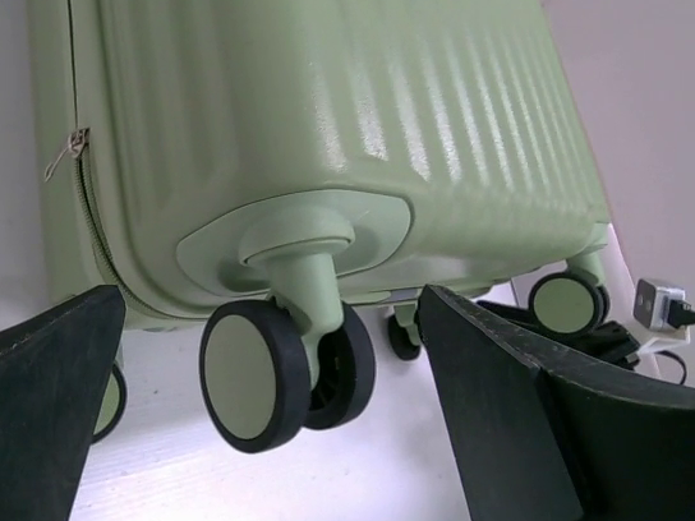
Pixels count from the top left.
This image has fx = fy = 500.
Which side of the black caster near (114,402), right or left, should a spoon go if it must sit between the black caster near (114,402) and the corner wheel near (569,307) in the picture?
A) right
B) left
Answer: A) right
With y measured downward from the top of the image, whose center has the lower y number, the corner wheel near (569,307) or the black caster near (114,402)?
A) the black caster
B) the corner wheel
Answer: B) the corner wheel
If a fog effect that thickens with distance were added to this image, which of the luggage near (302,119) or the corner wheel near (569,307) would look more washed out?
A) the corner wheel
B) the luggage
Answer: A) the corner wheel
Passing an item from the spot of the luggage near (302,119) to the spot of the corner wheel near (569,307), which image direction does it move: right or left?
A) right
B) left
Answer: A) right
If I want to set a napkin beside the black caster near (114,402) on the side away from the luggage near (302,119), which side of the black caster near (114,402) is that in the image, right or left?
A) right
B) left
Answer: B) left
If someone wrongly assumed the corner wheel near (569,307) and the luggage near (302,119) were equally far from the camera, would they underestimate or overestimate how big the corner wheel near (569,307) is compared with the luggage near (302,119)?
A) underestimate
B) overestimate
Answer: A) underestimate
